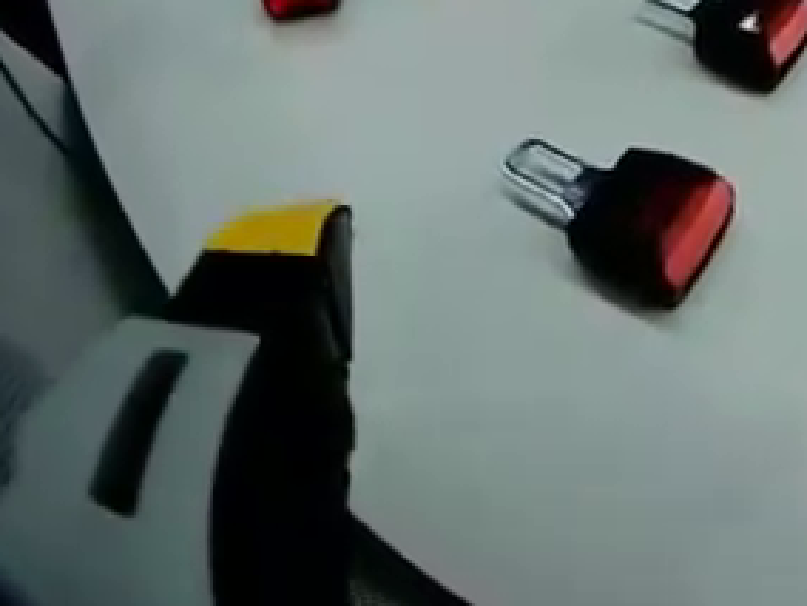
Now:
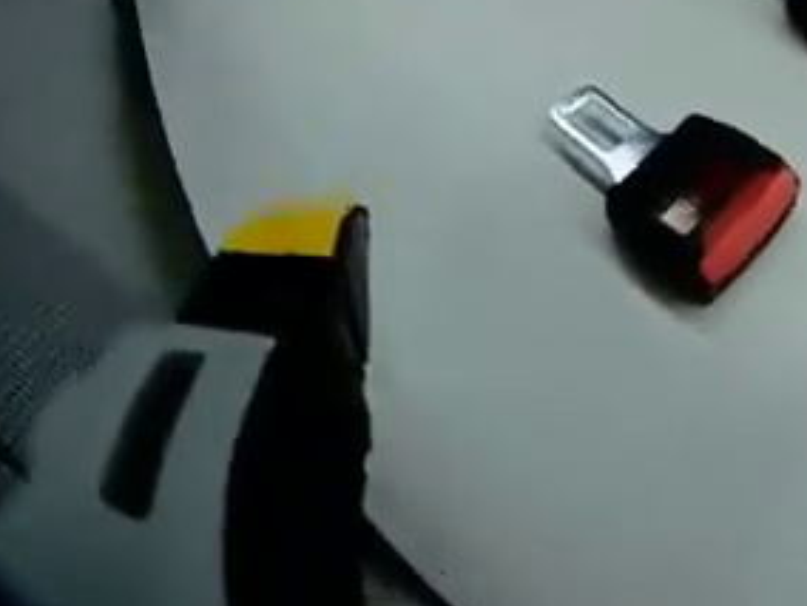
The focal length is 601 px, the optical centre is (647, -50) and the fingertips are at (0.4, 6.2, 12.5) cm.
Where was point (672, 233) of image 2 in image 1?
[632, 249]
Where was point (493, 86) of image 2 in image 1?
[438, 153]
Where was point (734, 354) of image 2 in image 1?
[693, 357]
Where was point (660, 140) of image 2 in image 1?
[604, 175]
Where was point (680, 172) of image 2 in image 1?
[628, 198]
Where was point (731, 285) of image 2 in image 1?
[691, 290]
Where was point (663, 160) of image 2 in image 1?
[610, 191]
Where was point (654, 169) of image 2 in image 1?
[604, 200]
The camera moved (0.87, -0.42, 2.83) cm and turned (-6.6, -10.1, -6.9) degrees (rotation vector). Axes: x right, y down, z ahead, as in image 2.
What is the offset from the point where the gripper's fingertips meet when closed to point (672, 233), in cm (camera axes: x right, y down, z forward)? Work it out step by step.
Match in image 1: (632, 249)
Lens distortion: too large to triangulate
Depth by eye ≈ 16.0 cm
Right of the camera ≈ 0.7 cm
Down from the camera ≈ 8.2 cm
Offset = (right, down, depth) − fingertips = (0.7, 8.2, 16.0) − (0.4, 6.2, 12.5) = (0.3, 2.0, 3.5) cm
Between the fingers? no
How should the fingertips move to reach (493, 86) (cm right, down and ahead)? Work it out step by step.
Match in image 1: (438, 153)
Lens distortion: too large to triangulate
Depth by eye ≈ 23.3 cm
Right of the camera ≈ -6.2 cm
Down from the camera ≈ 5.5 cm
Offset = (right, down, depth) − fingertips = (-6.2, 5.5, 23.3) − (0.4, 6.2, 12.5) = (-6.6, -0.7, 10.8) cm
Between the fingers? no
